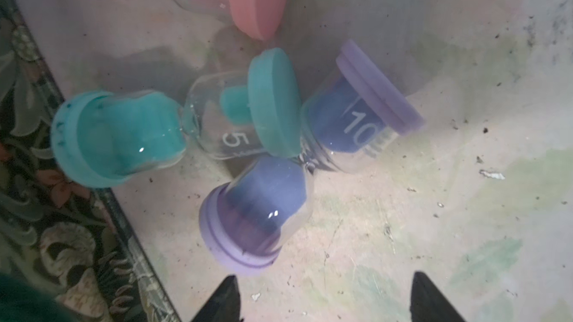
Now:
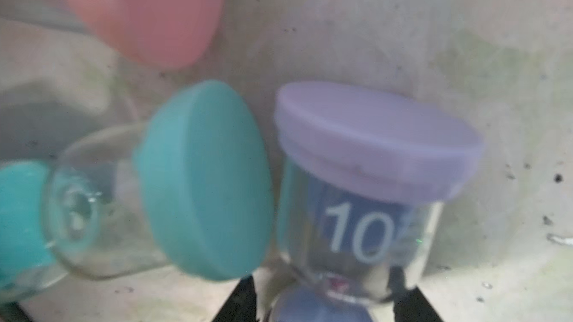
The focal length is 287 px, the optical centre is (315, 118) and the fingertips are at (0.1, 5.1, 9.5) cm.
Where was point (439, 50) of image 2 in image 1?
[412, 44]
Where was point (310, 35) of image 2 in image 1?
[335, 29]
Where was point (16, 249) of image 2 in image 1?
[160, 137]
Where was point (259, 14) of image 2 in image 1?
[305, 15]
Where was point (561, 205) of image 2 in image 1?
[488, 149]
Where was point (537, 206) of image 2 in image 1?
[473, 149]
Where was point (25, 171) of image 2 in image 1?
[158, 98]
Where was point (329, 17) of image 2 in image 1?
[347, 19]
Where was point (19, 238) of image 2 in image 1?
[162, 132]
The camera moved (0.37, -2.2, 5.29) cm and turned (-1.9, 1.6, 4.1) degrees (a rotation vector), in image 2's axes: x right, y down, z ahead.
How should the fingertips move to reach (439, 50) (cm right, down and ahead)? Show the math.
In image 1: (412, 44)
Lens distortion: small
With the camera's turn undone = (412, 44) rotated by (1.9, -1.6, -4.1) degrees = (398, 28)
Parallax in x = 398 - 439 = -41 px
Pixels from centre = 398 - 315 = 83 px
Depth = (focal length * move right - pixels from centre * move ahead) / parallax = (287 * 0.37 - 83 * 5.29) / (-41) = (106.19 - 439.07) / (-41) = -332.88 / (-41) = 8.1 cm
Right of the camera = (x - centre x) * depth / focal length = (439 - 315) * 8.1 / 287 = 3.5 cm
Down from the camera = (y - centre y) * depth / focal length = (50 - 118) * 8.1 / 287 = -1.9 cm
Offset = (right, down, depth) - fingertips = (3.5, -1.9, 8.1) - (0.1, 5.1, 9.5) = (3.4, -7.0, -1.4) cm
Would closing now pinch that exact spot? no
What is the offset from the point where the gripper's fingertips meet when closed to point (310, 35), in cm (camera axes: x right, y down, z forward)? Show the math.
In image 1: (335, 29)
Lens distortion: small, but non-square pixels can throw off triangulation
Estimated depth: about 8.2 cm
Right of the camera: about -0.1 cm
Down from the camera: about -2.2 cm
Offset = (right, down, depth) - fingertips = (-0.1, -2.2, 8.2) - (0.1, 5.1, 9.5) = (-0.2, -7.3, -1.3) cm
Would closing now pinch that exact spot? no
